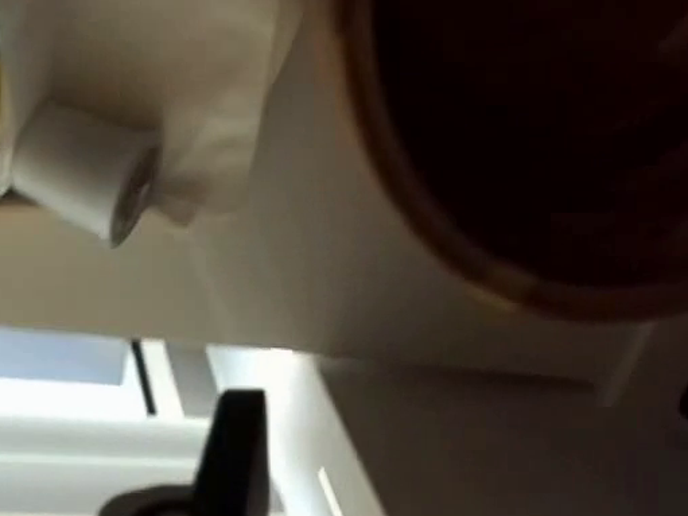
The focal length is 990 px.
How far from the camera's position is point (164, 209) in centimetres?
41.7

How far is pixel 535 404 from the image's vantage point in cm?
57.2

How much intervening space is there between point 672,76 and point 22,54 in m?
0.31

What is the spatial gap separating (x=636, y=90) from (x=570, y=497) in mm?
208

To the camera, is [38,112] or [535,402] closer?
[38,112]

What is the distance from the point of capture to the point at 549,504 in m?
0.49

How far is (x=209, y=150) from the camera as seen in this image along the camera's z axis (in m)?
0.41

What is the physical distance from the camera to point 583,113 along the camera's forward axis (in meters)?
0.50

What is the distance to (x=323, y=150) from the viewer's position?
471 mm

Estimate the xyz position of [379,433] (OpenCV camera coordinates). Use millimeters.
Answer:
(18, 91, 506)

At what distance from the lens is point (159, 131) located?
40.6 cm

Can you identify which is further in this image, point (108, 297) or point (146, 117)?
point (108, 297)

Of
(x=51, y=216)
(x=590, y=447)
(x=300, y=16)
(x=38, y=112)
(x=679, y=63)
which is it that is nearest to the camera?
(x=38, y=112)

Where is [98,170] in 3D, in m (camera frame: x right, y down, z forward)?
(-0.093, -0.033, 0.378)

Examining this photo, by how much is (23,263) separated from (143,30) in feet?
0.46

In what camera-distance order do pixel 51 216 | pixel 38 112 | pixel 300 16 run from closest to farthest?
pixel 38 112, pixel 300 16, pixel 51 216

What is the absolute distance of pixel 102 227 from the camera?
38.2 cm

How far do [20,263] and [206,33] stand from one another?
15.2 centimetres

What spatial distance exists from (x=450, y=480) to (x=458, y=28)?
0.22 m

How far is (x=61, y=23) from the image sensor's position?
1.211 ft

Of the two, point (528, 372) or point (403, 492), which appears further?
point (528, 372)

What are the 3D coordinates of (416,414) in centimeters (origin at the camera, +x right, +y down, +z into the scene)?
(3.9, 8.5, 52.9)

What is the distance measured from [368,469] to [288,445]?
10.2 centimetres
